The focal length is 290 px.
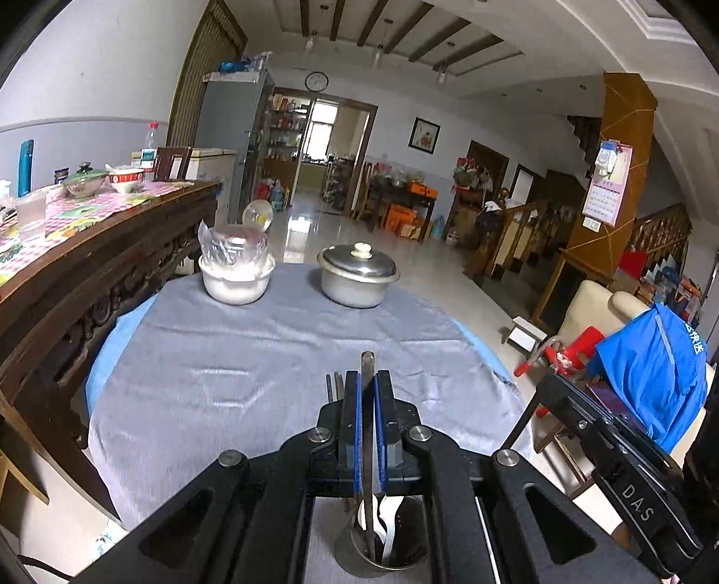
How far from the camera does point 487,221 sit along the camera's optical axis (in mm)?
3009

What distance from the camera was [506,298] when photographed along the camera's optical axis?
272.2 cm

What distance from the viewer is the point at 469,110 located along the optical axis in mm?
4109

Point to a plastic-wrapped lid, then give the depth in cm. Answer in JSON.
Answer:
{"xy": [235, 247], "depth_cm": 53.7}

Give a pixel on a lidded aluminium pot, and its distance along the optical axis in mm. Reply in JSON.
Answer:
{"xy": [356, 277], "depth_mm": 659}

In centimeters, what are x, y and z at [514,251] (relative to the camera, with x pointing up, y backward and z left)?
(52.1, -314.5, -193.0)

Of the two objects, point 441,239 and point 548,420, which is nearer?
point 548,420

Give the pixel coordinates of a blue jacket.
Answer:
[650, 372]

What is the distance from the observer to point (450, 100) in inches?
157.79

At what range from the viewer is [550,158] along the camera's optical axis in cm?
452.0

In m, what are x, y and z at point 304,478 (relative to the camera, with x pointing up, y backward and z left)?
(-0.047, -0.060, 0.014)

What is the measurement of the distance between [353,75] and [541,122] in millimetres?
3573

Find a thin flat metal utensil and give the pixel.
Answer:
(366,363)

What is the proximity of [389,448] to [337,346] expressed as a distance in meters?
0.492

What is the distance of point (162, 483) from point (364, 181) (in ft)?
15.875

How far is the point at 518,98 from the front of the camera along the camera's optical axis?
10.732 ft

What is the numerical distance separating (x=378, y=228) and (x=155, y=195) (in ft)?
13.355

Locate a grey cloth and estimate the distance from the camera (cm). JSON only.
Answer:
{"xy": [224, 358], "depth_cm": 44.1}

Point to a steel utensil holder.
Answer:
(349, 559)

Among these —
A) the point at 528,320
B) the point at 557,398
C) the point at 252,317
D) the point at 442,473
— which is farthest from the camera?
the point at 528,320

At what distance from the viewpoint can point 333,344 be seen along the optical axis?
559 millimetres

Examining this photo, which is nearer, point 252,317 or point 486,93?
point 252,317

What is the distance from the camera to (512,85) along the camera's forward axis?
2.885m
